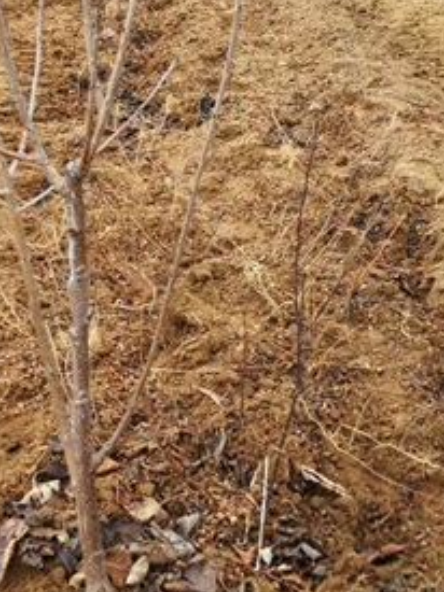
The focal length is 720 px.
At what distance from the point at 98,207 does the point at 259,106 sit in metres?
1.31

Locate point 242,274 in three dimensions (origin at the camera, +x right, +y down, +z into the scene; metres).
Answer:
(0.08, -0.10, 2.87)

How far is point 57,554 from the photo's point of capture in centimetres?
190

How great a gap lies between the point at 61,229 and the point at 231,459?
1.44 m

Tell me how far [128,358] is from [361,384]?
780mm

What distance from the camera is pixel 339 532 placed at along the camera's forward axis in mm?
2043

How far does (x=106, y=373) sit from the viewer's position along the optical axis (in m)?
2.46

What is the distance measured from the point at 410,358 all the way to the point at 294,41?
3.00 metres

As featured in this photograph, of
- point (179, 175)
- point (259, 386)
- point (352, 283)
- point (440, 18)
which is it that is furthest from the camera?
point (440, 18)

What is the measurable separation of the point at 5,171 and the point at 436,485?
5.02ft

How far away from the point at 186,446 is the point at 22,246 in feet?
3.56

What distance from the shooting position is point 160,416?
2.30 m

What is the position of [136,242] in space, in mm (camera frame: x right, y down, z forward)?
(-370, -239, 3078)

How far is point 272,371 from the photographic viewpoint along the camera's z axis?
2458mm

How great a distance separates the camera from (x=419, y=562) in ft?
6.43

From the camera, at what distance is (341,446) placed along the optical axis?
2.24m

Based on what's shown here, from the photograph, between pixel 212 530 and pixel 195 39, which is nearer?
pixel 212 530

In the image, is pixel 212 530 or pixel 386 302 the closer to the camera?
pixel 212 530

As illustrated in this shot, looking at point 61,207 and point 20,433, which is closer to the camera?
point 20,433

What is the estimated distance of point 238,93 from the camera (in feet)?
13.8

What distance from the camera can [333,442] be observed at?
2.22m

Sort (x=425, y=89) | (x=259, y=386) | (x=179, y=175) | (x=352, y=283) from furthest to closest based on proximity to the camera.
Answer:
(x=425, y=89) > (x=179, y=175) > (x=352, y=283) > (x=259, y=386)

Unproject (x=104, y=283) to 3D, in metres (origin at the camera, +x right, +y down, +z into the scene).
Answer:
(-0.47, -0.06, 2.87)
